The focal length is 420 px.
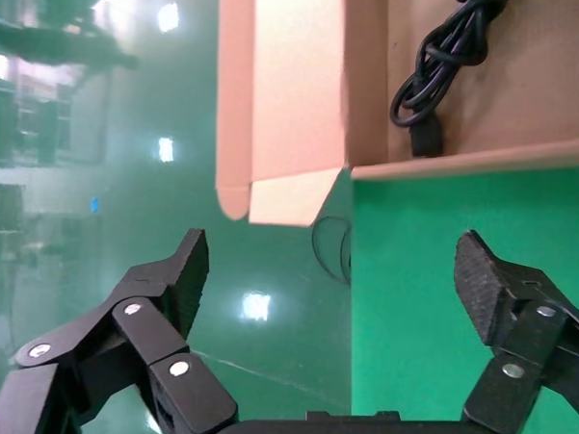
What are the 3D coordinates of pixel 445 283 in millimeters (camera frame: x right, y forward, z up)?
(104, 274, -44)

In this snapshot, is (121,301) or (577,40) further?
(577,40)

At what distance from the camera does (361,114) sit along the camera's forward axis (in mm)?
298

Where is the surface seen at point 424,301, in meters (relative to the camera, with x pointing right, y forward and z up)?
(0.093, 0.284, -0.058)

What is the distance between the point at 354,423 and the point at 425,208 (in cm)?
23.1

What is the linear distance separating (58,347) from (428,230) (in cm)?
23.9

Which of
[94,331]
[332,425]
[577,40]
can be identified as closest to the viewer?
[332,425]

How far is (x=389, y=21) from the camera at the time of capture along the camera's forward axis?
318mm

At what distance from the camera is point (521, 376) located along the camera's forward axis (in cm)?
8.3

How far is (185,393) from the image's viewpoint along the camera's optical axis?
3.24 inches

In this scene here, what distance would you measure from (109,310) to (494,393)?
0.308 ft

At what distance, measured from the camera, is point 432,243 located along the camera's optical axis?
0.922ft

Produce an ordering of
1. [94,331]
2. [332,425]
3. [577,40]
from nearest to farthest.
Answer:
1. [332,425]
2. [94,331]
3. [577,40]

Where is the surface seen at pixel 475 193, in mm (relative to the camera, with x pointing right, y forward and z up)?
(118, 261, 15)

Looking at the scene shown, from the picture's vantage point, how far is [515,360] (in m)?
0.087

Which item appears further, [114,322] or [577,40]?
[577,40]

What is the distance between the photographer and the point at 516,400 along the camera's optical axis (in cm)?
7.7

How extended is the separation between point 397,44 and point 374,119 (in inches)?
2.44

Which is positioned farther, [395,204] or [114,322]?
[395,204]

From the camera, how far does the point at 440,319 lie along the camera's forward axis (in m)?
0.276

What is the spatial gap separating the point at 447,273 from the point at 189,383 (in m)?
0.226

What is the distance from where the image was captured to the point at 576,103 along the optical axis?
23.0cm

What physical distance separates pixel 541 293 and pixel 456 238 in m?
0.160
